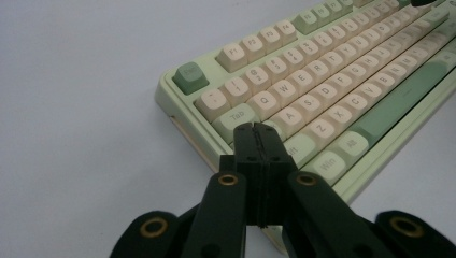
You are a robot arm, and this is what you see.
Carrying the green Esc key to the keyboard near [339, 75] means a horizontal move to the right in the frame.
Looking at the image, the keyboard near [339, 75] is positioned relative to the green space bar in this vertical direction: up.
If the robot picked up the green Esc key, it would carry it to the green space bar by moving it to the right in the frame.
